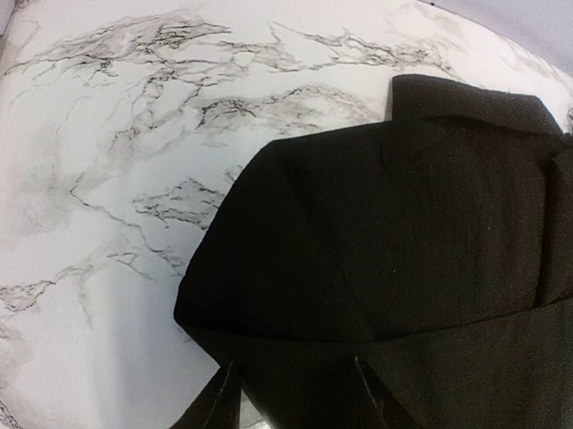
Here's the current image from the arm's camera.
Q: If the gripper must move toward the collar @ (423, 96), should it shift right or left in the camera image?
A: Right
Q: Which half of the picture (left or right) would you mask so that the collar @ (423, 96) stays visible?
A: Left
